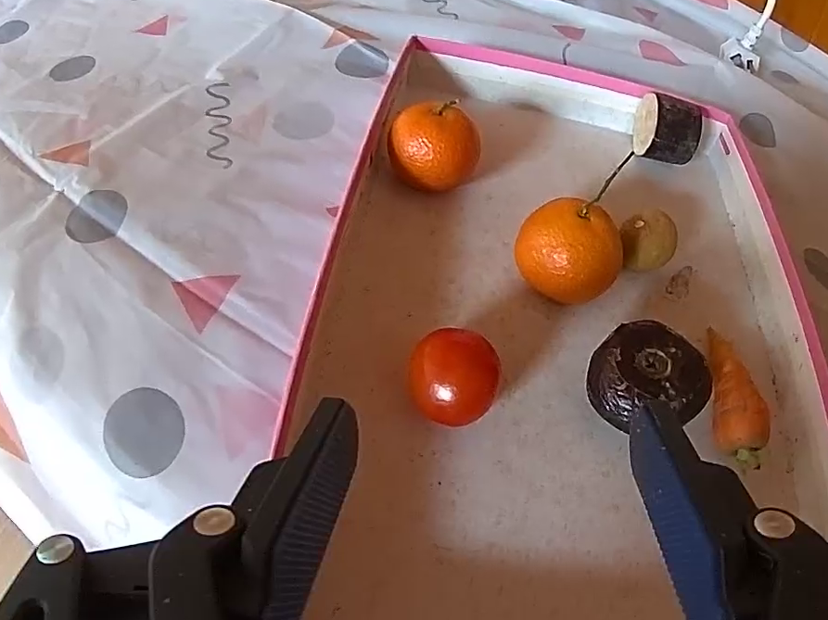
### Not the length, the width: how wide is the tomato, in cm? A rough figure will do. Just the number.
3

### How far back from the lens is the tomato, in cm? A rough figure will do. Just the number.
17

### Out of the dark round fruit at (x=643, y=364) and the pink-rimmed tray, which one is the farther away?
dark round fruit

